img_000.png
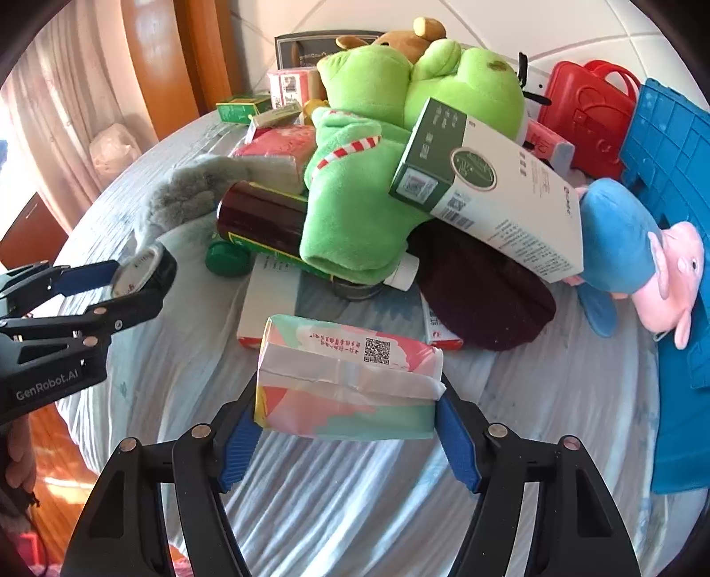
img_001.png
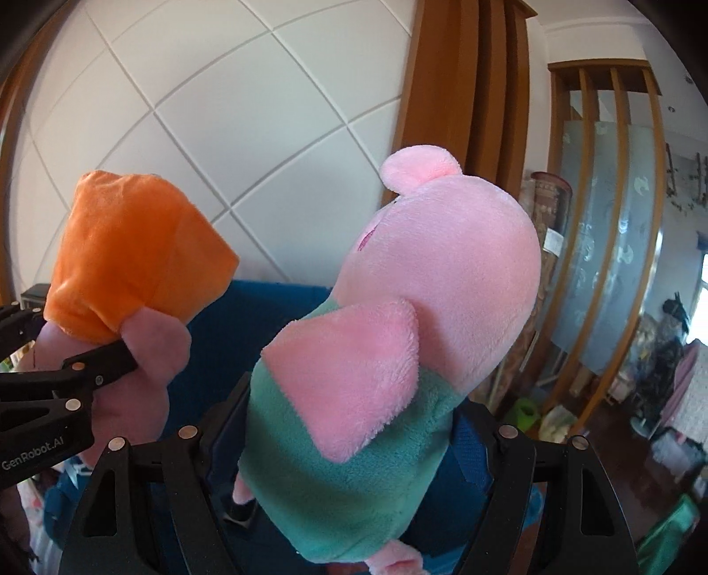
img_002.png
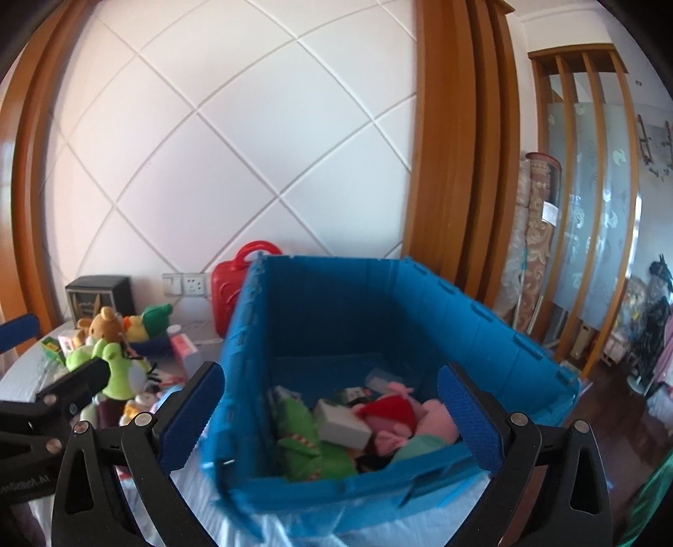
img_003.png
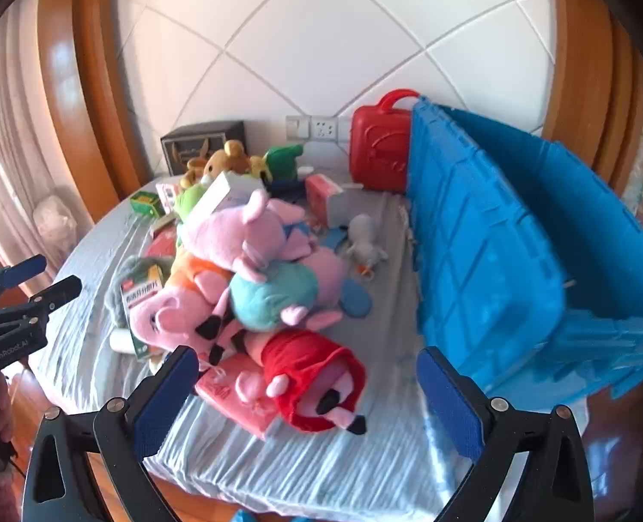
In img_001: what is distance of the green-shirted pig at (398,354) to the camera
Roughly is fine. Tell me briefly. About 8 cm.
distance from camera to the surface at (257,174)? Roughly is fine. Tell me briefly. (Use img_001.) Maybe 65 cm.
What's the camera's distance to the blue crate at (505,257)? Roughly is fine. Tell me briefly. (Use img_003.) Depth: 13 cm.
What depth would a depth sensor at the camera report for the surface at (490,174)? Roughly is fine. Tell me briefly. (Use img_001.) I'd say 69 cm.
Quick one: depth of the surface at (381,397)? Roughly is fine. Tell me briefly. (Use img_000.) Approximately 9 cm.
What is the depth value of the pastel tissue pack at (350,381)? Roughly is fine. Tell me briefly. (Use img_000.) Around 9 cm.
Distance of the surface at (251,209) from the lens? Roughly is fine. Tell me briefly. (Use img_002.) About 72 cm.
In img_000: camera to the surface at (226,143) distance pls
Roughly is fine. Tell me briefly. About 37 cm.
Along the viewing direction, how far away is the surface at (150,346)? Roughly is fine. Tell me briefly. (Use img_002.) That's 53 cm.
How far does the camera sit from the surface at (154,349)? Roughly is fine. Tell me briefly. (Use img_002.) Somewhere near 54 cm.
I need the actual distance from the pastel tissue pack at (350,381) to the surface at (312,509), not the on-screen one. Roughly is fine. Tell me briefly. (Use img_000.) Close to 10 cm.
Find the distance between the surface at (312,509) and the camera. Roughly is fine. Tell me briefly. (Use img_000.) Its depth is about 12 cm.
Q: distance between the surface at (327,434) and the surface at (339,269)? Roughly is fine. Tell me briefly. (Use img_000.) Estimated: 9 cm.
